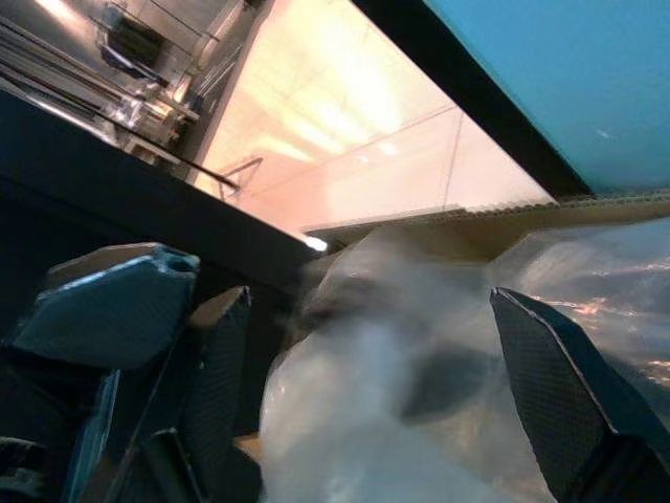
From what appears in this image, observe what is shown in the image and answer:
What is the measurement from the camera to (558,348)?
81mm

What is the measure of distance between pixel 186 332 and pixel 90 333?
0.053ft

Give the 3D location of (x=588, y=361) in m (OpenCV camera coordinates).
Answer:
(0.046, 0.021, 0.077)

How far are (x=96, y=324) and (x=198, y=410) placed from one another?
0.02 m

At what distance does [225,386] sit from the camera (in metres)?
0.08

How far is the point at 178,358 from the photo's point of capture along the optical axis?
75 millimetres

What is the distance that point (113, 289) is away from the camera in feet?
0.24

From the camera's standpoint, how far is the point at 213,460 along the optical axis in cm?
7.6

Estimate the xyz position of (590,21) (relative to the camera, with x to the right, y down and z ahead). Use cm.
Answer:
(11.1, -9.8, 18.4)

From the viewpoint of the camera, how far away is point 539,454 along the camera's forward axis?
83 millimetres

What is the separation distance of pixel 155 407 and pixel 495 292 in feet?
0.27

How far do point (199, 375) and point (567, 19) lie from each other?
0.21m

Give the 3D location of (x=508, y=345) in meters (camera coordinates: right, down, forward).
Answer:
(0.041, 0.023, 0.100)

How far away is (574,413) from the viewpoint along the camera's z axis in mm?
75

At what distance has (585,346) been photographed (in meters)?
0.08

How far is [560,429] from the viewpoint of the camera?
7.9 centimetres
